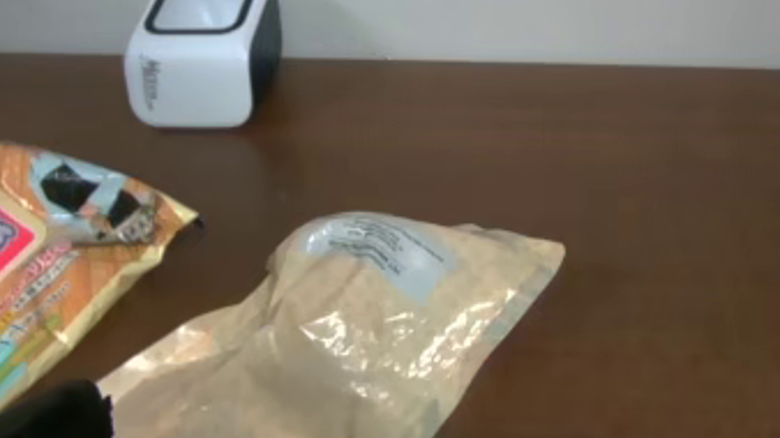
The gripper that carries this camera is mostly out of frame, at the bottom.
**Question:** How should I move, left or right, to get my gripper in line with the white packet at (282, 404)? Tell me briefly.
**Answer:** For the white packet at (282, 404), it's left.

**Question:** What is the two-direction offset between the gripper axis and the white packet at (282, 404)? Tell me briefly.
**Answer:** Go 6.5 centimeters to the left and 12.3 centimeters down.

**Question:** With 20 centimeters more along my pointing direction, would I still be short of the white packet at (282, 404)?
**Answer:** no

